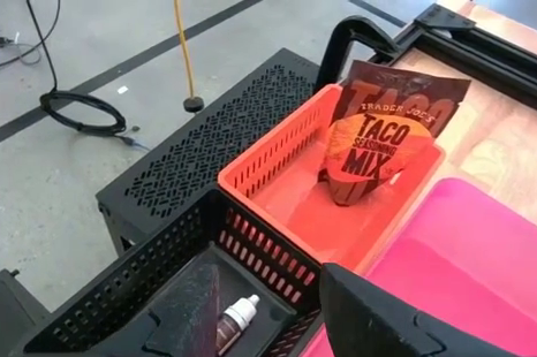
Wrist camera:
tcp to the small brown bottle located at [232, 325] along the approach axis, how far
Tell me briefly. Roughly 4.0 inches.
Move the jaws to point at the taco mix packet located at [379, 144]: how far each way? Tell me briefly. Roughly 3.8 inches right and 0.3 inches up.
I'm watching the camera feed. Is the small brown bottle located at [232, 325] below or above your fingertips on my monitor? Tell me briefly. In the image, the small brown bottle located at [232, 325] is below the fingertips.
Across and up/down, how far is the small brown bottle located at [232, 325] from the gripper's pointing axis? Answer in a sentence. The gripper should go 0.4 inches left and 3.7 inches down.
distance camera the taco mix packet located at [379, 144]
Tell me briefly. 10.8 inches or so.
